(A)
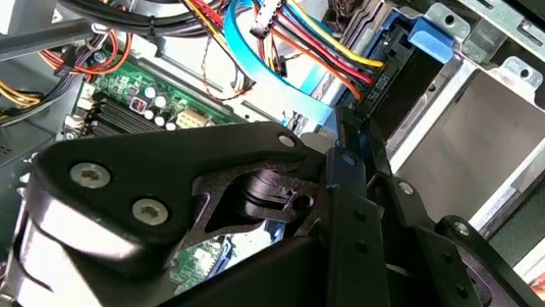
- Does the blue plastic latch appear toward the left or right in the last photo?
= right
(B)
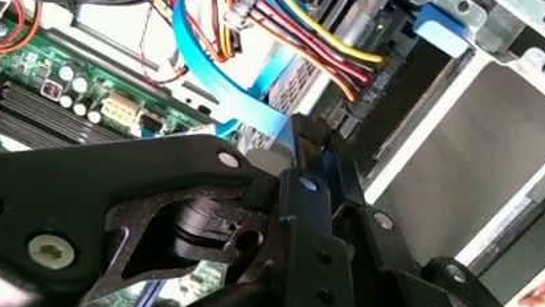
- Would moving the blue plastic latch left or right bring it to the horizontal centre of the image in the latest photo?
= left
